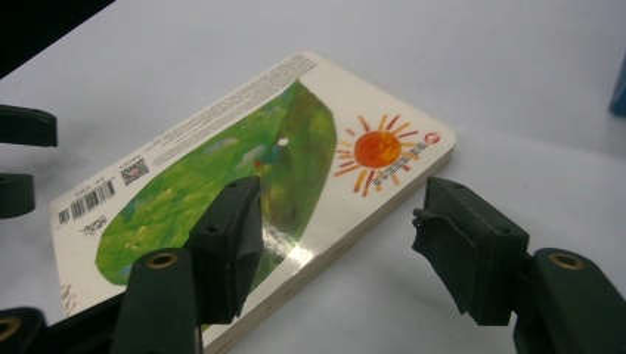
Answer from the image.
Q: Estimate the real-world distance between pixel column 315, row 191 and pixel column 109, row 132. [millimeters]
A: About 181 millimeters, straight-line.
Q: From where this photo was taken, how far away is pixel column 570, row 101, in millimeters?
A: 155 millimeters from the camera.
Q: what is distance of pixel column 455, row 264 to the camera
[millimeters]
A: That's 78 millimeters.
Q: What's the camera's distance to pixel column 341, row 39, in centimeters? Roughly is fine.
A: 23 centimeters from the camera.
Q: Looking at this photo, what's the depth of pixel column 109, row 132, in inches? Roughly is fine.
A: I'd say 9 inches.
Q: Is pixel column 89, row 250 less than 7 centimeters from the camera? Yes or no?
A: No
